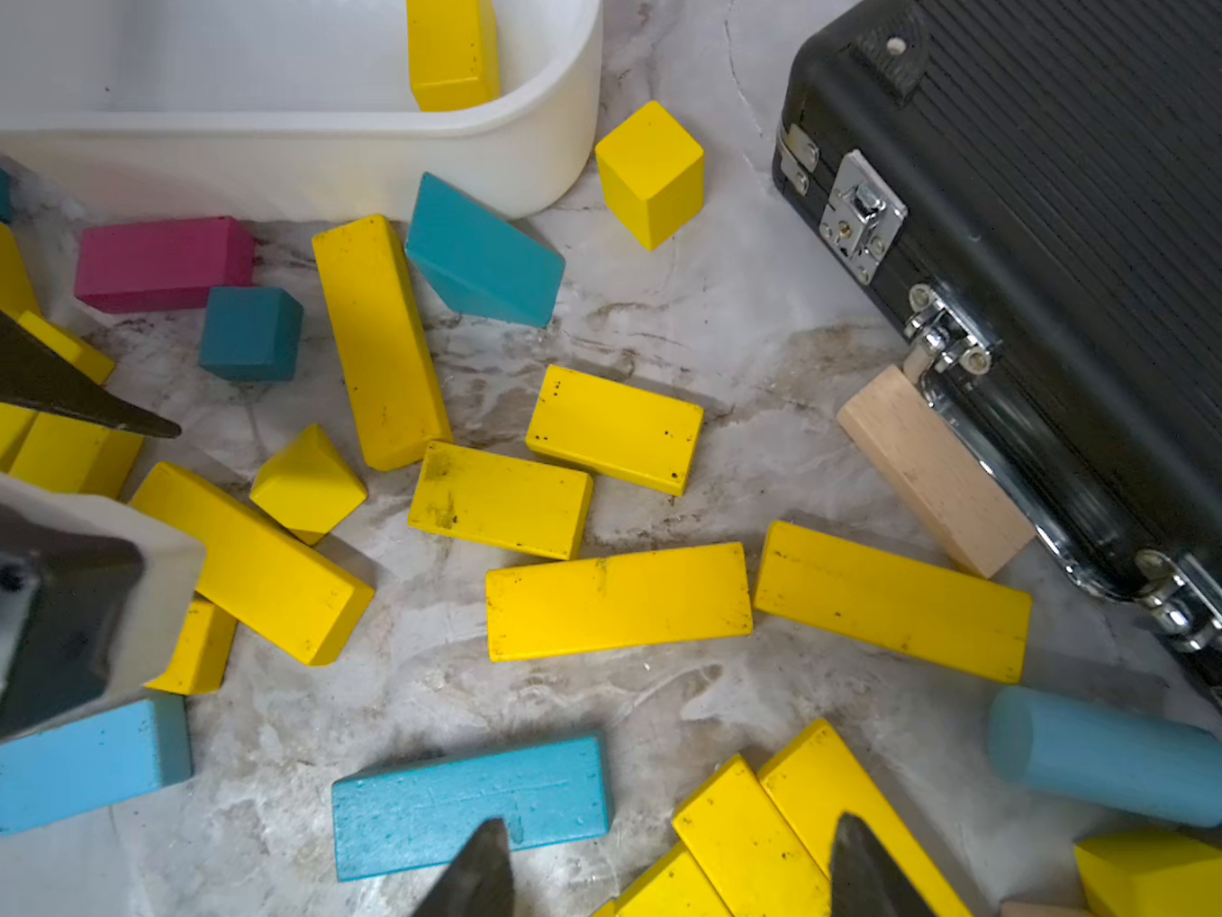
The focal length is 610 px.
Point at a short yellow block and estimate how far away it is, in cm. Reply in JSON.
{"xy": [928, 612], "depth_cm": 20.5}
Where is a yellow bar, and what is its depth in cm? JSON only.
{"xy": [664, 596], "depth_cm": 20.8}
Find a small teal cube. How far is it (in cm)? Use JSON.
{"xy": [249, 341], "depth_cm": 23.0}
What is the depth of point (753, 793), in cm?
19.6
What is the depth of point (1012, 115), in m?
0.18
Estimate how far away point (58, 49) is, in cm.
23.0
